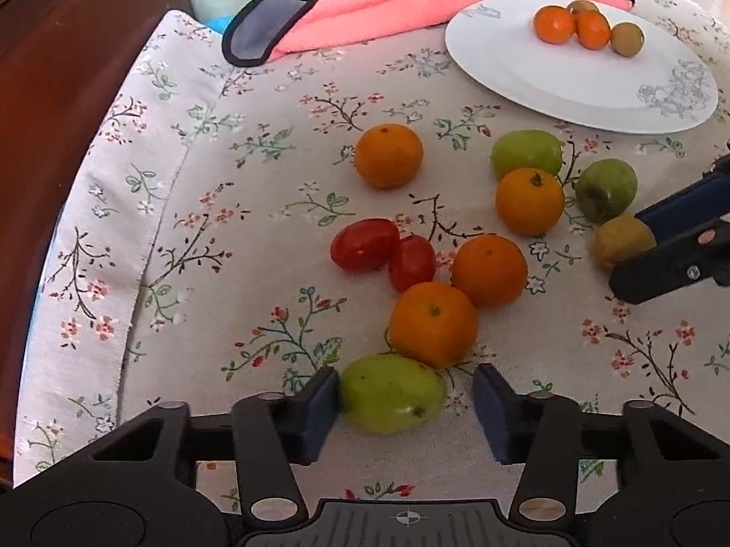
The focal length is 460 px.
> With x growing to the right, is centre_x minus the white plate at 662,89's x greater than zero?
a: no
b: yes
a
> If the frame stays fixed, which way must the picture move to put the floral cloth at 192,283 in the centre, right or left?
a: right
b: left
a
